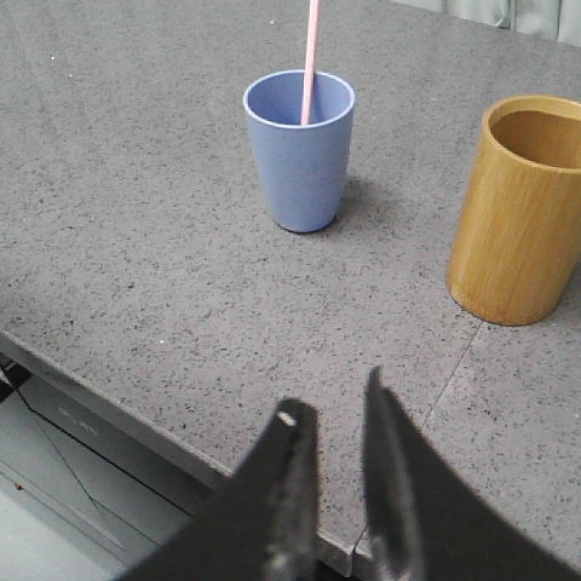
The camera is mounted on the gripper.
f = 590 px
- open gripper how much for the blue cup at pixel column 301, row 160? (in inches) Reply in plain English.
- The true width of the blue cup at pixel column 301, row 160 is 2.7 in.
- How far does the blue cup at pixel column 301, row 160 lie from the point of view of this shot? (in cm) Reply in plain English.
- Along the camera's viewing axis, the blue cup at pixel column 301, row 160 is 41.3 cm out.
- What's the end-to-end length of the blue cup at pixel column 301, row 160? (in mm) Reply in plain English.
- The maximum extent of the blue cup at pixel column 301, row 160 is roughly 121 mm.
